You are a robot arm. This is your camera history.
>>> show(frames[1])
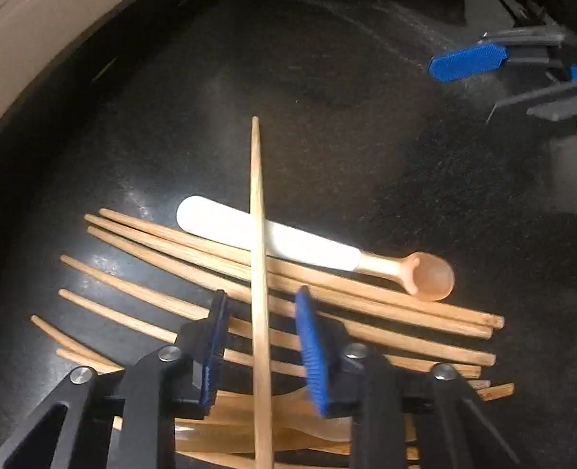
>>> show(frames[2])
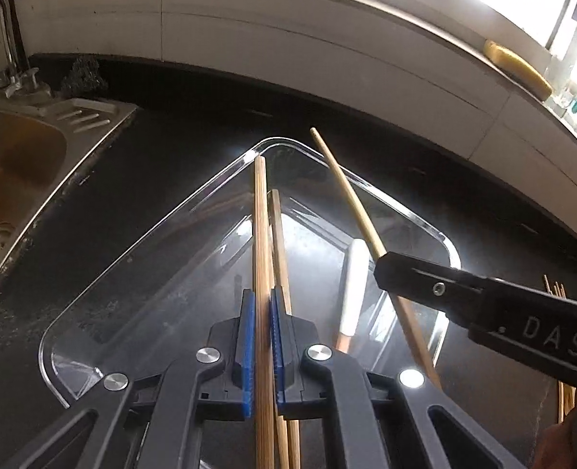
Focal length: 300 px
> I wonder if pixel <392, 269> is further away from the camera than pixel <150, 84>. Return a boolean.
false
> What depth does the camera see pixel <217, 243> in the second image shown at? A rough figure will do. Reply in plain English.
Measured from the camera, pixel <217, 243> in the second image shown is 23 cm away.
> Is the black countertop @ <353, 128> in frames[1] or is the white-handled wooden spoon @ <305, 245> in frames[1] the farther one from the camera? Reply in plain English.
Given the black countertop @ <353, 128> in frames[1] and the white-handled wooden spoon @ <305, 245> in frames[1], the farther one from the lens is the black countertop.
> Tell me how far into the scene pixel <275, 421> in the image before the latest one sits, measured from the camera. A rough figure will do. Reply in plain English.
Pixel <275, 421> in the image before the latest one has a depth from the camera of 10 cm.
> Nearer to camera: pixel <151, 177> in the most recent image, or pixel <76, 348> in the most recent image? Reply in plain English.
From the camera's viewpoint, the closer of pixel <151, 177> in the most recent image and pixel <76, 348> in the most recent image is pixel <76, 348> in the most recent image.
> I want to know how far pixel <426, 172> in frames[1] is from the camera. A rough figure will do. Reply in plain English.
The depth of pixel <426, 172> in frames[1] is 17 cm.
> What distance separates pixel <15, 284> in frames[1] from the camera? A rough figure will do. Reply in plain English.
In camera coordinates, pixel <15, 284> in frames[1] has a depth of 12 cm.
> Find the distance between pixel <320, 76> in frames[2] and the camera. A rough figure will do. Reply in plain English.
Seen from the camera, pixel <320, 76> in frames[2] lies at a depth of 31 cm.
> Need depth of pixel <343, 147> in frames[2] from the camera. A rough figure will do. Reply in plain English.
The distance from the camera to pixel <343, 147> in frames[2] is 35 cm.
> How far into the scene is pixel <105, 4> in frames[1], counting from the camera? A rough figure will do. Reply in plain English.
Pixel <105, 4> in frames[1] sits 17 cm from the camera.
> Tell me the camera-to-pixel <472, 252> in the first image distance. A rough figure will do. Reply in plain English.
The camera sees pixel <472, 252> in the first image at a depth of 15 cm.
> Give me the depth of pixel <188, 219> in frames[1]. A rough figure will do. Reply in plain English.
Pixel <188, 219> in frames[1] lies at roughly 14 cm from the camera.
